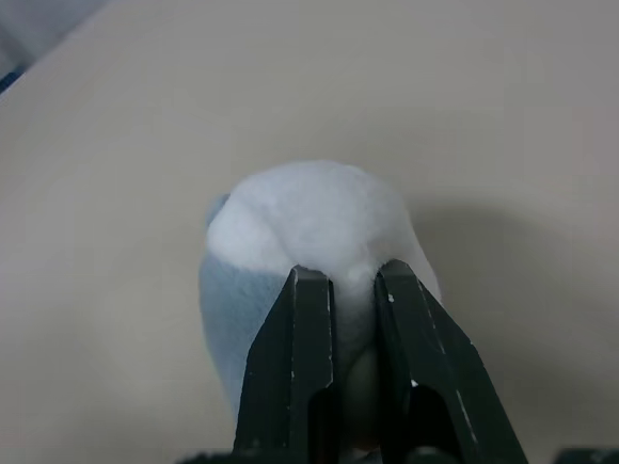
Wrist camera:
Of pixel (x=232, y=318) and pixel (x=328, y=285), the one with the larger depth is pixel (x=232, y=318).
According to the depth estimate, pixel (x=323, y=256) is 9 centimetres from the camera.
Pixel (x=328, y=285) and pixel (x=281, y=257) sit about 2 centimetres from each other.
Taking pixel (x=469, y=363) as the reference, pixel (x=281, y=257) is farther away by 3 centimetres.
